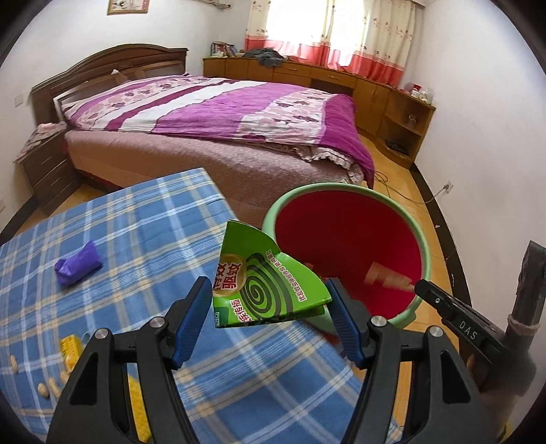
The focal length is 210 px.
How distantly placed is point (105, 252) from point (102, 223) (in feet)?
0.222

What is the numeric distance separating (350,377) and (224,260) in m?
0.173

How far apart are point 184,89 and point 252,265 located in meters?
1.840

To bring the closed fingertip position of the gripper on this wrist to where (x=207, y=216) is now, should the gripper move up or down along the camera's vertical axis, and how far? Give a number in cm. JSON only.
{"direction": "up", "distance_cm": 4.8}

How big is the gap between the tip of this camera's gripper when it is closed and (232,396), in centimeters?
12.1

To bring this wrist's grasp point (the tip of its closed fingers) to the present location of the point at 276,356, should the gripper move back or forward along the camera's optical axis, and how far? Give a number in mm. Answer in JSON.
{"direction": "forward", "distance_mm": 42}

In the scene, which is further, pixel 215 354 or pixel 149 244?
pixel 149 244

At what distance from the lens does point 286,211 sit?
0.995 ft

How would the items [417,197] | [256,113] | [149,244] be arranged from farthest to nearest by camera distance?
[417,197] > [256,113] > [149,244]

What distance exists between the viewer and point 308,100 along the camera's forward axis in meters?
1.172

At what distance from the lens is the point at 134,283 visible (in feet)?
0.669

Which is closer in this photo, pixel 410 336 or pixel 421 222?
pixel 410 336

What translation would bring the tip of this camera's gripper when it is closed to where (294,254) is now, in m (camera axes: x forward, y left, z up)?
(0.294, -0.049, -0.024)

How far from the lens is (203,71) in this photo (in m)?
2.542

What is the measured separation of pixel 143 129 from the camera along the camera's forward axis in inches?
30.56

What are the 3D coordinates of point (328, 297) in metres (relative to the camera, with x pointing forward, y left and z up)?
(0.101, -0.030, -0.037)

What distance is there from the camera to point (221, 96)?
1.176 meters

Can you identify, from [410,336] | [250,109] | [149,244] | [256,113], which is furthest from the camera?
[250,109]

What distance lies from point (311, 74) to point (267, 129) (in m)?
2.394

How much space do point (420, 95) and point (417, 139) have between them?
53.0 cm

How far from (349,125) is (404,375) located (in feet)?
3.651

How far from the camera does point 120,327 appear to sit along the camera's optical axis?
162mm

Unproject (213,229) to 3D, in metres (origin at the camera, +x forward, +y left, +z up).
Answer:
(0.281, 0.078, -0.005)

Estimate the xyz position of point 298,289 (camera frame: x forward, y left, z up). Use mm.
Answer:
(111, -15, -35)

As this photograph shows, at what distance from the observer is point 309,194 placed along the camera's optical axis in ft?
1.081

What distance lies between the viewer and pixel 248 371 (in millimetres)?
159

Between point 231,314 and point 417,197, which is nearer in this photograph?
point 231,314
